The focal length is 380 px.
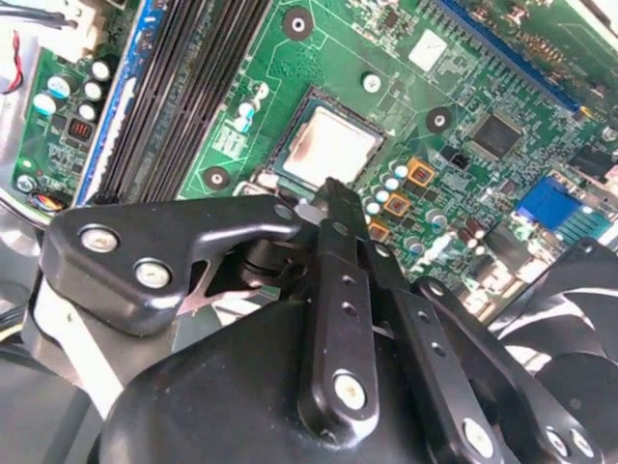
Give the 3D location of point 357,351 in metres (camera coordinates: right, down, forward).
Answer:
(0.010, 0.024, 0.074)

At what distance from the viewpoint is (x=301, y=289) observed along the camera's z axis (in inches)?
3.92

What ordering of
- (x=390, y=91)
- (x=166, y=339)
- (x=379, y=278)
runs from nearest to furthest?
(x=166, y=339), (x=379, y=278), (x=390, y=91)

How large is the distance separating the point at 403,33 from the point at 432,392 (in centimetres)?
13.8

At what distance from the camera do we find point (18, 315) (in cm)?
16.4

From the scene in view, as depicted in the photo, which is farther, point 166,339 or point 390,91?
point 390,91

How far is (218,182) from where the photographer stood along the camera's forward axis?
0.18 m

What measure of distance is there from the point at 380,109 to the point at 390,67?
0.71 inches

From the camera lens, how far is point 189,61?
0.15m

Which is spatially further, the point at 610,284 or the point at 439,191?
the point at 439,191

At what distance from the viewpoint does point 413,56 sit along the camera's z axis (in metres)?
0.16

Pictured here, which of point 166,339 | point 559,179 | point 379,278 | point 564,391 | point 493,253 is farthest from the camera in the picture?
point 493,253

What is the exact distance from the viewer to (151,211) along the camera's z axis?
86mm

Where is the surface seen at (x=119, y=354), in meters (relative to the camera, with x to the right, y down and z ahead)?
(-0.032, 0.021, 0.065)

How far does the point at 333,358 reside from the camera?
0.07 metres

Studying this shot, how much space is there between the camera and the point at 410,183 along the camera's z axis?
0.620 ft

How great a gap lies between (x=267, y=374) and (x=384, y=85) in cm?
13.7

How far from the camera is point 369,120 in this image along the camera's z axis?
0.17 metres

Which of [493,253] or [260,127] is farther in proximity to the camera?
[493,253]

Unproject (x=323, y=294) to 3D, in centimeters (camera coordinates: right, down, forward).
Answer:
(0.3, 1.5, 8.6)

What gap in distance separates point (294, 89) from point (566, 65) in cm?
9.9

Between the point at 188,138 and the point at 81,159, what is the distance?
0.165 ft

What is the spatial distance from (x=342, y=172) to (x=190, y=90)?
0.242 ft
